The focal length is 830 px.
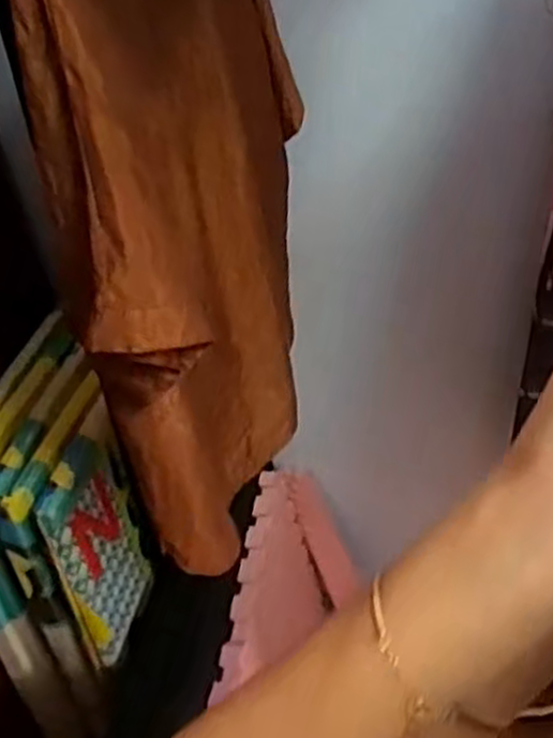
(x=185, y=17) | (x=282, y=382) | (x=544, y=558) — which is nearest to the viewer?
(x=544, y=558)

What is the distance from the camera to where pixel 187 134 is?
0.689 meters

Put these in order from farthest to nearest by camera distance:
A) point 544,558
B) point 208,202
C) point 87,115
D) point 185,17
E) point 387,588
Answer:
point 208,202
point 185,17
point 87,115
point 387,588
point 544,558

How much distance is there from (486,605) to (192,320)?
1.240 ft

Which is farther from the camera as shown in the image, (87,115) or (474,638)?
(87,115)

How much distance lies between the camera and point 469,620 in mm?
242

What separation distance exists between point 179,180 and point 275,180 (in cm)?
23.4

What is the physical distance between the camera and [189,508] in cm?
73.6

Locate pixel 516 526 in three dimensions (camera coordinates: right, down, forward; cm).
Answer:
(6.8, 4.4, 23.6)

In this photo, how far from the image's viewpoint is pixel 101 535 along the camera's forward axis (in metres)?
0.970

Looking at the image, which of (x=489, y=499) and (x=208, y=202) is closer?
(x=489, y=499)

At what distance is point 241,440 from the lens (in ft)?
2.960

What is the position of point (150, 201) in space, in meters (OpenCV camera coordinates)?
(-0.085, -0.114, 0.561)

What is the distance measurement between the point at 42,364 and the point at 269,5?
0.516 meters

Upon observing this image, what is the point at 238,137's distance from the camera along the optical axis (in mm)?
758

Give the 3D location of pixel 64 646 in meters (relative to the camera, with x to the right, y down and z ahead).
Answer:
(-0.247, 0.323, 1.018)

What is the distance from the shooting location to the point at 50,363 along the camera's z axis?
1.053m

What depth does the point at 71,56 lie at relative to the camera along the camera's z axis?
1.606 ft

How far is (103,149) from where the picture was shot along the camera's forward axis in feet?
1.703

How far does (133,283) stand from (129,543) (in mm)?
574

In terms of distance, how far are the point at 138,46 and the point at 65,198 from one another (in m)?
0.128

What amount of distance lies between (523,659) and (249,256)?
2.019ft

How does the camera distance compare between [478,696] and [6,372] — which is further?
[6,372]
